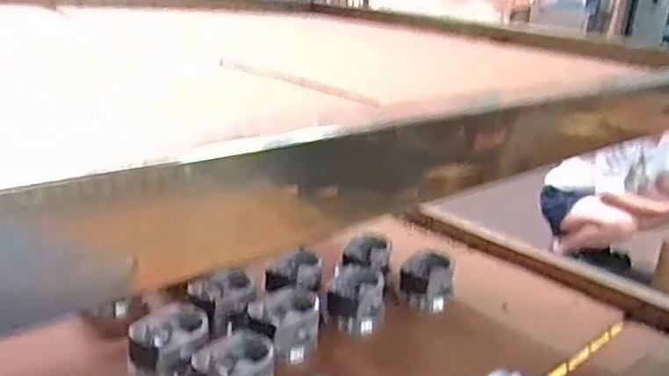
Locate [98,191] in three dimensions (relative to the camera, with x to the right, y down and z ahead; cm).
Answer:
(-54.8, 0.7, 151.8)

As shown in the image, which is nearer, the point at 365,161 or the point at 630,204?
the point at 365,161

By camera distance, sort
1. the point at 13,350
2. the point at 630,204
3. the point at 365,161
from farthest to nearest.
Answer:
the point at 630,204 > the point at 365,161 > the point at 13,350

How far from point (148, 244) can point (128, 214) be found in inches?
3.40

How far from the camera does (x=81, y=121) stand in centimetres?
86.6

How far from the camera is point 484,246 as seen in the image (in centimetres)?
99.2

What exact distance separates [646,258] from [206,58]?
7.443 ft

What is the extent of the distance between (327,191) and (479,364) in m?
0.833

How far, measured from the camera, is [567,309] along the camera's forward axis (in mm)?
825

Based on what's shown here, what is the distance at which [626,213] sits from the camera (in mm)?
2498

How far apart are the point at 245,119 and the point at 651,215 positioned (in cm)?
189.9

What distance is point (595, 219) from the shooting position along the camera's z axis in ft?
8.737

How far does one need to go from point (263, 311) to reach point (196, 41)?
0.449 metres

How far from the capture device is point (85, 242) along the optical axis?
152.7 cm

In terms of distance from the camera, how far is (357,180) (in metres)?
1.490

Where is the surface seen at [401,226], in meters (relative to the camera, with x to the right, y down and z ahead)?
(0.109, 0.062, 1.062)

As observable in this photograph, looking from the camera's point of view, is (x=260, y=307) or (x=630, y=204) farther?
(x=630, y=204)

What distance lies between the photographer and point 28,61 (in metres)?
0.781

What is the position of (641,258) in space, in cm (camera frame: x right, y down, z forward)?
(125.5, 28.9, 267.0)

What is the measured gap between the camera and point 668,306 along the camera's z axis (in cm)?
79.8

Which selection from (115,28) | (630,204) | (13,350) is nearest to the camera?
(13,350)

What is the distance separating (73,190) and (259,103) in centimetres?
67.9
